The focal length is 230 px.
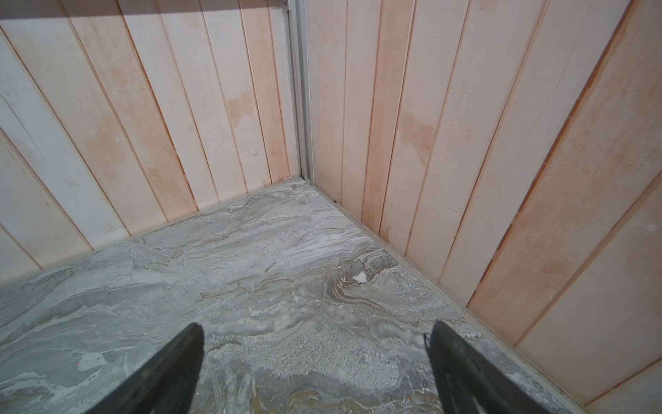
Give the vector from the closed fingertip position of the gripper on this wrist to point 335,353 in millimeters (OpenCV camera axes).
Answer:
(26, 118, 180)

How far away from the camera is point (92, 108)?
381 mm

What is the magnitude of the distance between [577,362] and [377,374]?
21.9cm

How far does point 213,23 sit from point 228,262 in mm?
398

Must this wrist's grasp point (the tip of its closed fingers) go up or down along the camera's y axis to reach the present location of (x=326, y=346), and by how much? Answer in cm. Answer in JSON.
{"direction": "down", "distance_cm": 11.3}

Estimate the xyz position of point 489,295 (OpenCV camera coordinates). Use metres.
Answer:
(0.242, 0.121, 0.320)

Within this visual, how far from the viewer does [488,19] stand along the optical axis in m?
0.234

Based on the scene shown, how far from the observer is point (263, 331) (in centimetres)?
29.9

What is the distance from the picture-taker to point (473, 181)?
11.61 inches

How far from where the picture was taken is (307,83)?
511 millimetres

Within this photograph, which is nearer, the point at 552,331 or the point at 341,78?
the point at 552,331

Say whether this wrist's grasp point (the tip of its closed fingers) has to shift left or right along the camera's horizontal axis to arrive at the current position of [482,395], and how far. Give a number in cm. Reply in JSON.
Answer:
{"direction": "right", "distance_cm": 5.1}

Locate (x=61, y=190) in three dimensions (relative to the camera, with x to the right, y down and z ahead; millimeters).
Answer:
(-439, -19, 402)

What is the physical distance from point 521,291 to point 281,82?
0.538 meters

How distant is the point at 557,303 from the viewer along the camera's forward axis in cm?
25.5

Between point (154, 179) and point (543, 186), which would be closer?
point (543, 186)

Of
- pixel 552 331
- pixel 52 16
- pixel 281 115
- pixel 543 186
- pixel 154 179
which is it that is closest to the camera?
pixel 543 186

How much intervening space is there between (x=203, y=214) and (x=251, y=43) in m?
0.340

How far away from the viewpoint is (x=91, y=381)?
0.266 meters

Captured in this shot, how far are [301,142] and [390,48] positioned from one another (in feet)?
0.982

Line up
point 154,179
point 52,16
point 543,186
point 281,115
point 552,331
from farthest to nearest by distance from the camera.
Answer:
point 281,115, point 154,179, point 52,16, point 552,331, point 543,186

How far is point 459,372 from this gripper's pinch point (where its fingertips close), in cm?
5.3

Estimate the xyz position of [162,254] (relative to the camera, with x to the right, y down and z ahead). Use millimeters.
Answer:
(-270, 87, 414)

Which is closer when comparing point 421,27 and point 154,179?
point 421,27

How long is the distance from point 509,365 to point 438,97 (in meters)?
0.303

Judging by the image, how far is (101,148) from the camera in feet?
1.338

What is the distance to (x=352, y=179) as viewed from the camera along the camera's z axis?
0.505m
